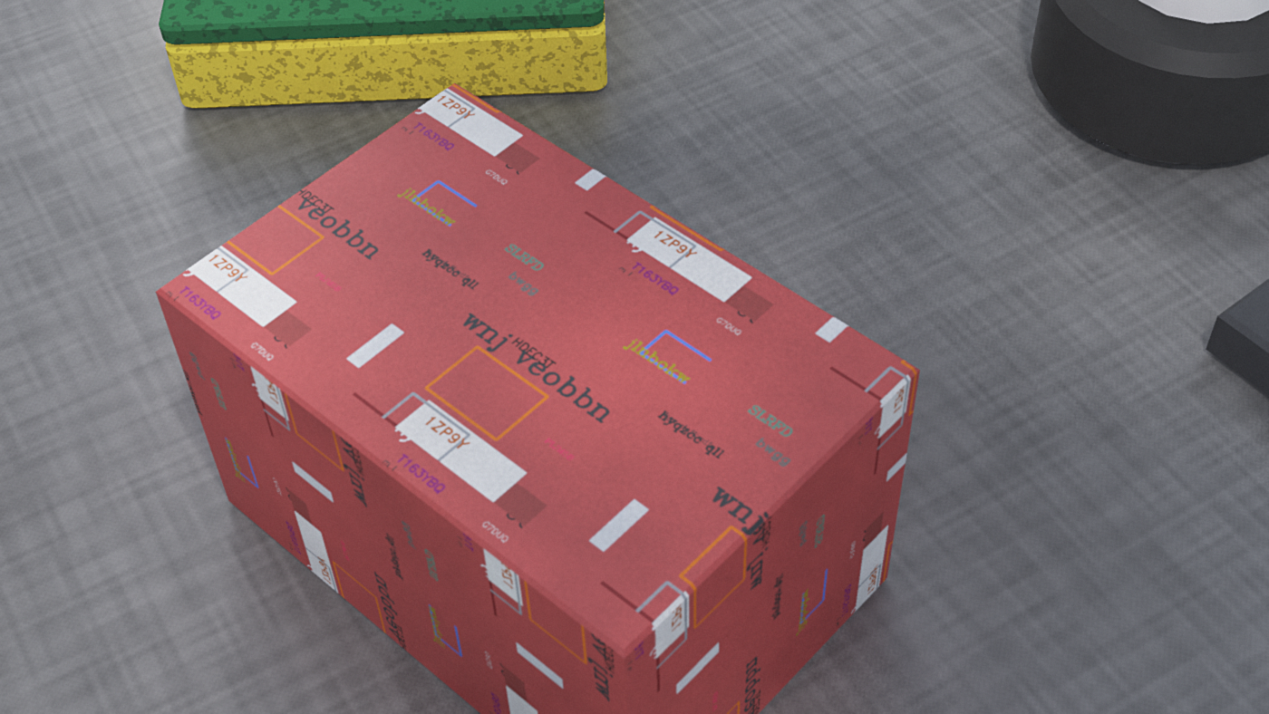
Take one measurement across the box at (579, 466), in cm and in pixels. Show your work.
Actual size ≈ 13.8 cm
Opposite edges: (221, 246), (840, 627)
Size in the image = √((840 − 221)² + (627 − 246)²) = 727 px
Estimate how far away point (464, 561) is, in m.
0.28
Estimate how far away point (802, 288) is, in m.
0.40
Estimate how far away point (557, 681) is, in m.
0.29
